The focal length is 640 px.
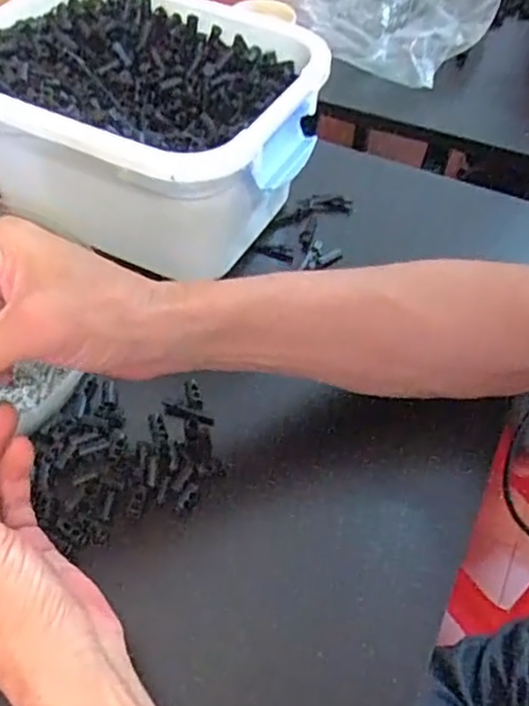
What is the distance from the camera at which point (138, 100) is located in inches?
20.17

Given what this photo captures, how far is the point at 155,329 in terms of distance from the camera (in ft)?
1.009

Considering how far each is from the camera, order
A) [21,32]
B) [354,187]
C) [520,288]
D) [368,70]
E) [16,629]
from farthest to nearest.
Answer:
[368,70]
[354,187]
[21,32]
[520,288]
[16,629]

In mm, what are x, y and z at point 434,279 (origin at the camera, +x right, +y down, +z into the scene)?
(97, -41, 377)

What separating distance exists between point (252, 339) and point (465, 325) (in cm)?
12.4

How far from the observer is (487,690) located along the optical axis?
46.4cm

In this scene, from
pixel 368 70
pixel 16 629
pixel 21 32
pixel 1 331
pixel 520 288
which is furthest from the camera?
pixel 368 70

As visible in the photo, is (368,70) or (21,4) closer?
(21,4)

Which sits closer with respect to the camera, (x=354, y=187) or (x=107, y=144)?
(x=107, y=144)

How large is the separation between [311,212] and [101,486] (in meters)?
0.305

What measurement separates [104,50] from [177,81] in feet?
0.197

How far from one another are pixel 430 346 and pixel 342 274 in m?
0.065

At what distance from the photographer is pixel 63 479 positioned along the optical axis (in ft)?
1.246

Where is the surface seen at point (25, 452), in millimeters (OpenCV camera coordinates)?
(-118, 49, 312)

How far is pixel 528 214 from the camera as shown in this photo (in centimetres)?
58.0

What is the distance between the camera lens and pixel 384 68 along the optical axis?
0.693 m

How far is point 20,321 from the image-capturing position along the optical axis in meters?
0.283

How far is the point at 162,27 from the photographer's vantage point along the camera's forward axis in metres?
0.529

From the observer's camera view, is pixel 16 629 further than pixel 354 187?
No

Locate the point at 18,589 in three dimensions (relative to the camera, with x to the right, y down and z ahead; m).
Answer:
(-0.101, 0.097, 0.256)

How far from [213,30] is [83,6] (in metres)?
0.101

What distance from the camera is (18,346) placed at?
286 mm
